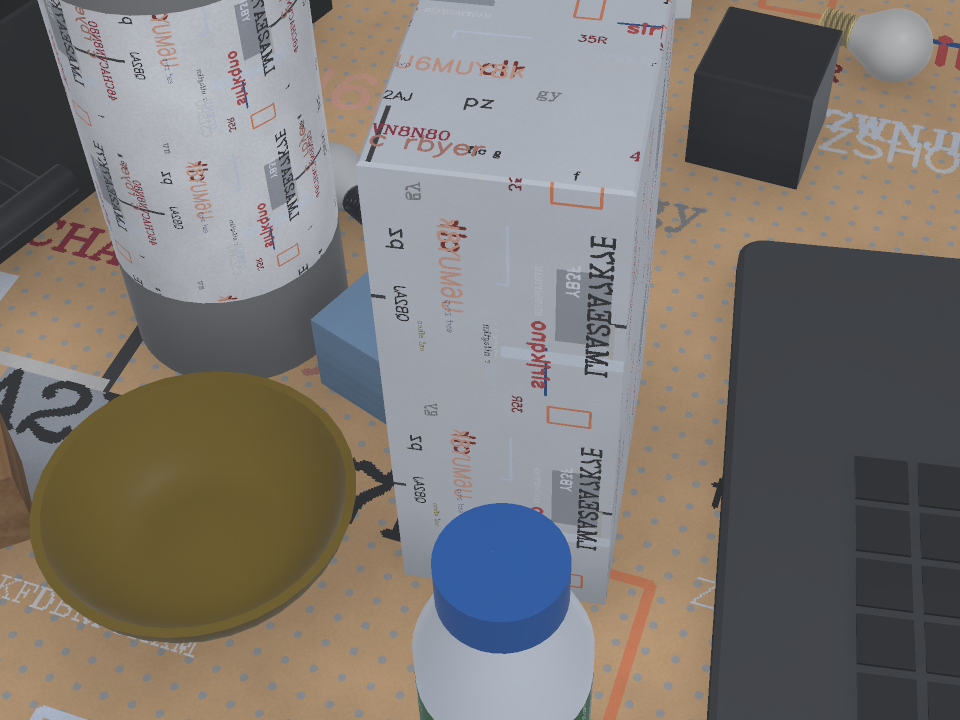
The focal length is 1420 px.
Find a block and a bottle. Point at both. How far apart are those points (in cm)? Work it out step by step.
Block: pixel (761, 96), depth ≈ 51.7 cm
Bottle: pixel (503, 623), depth ≈ 29.3 cm
Offset across the image ≈ 17.9 cm
Depth offset = 51.7 - 29.3 = 22.4 cm
Total distance = √(offset across the image² + depth offset²) = √(17.9² + 22.4²) = 28.7 cm
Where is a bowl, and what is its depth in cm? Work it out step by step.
Pixel: (193, 506)
Edges: (32, 545), (354, 471)
Size in the image = √((354 - 32)² + (545 - 471)²) = 330 px
Real size ≈ 9.5 cm
Depth = focal length · real size / size in the image = 1420 · 9.5 / 330 = 40.9 cm
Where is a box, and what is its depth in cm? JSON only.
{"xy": [516, 260], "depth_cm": 32.1}
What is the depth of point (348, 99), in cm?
58.6
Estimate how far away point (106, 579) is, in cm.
42.5
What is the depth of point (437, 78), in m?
0.327
